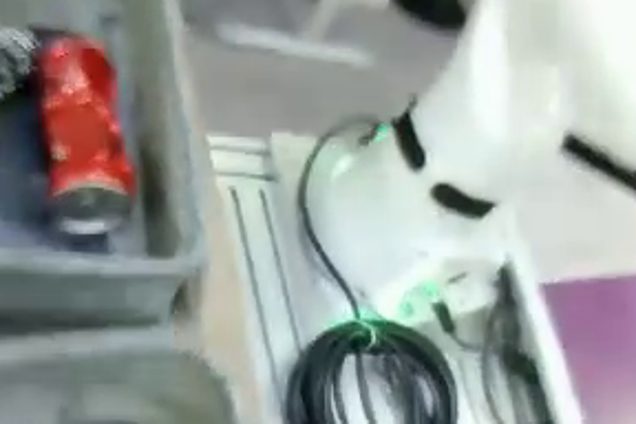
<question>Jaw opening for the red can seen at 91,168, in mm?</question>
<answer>My estimate is 44 mm.</answer>
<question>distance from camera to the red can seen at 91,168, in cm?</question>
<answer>44.1 cm, roughly.</answer>
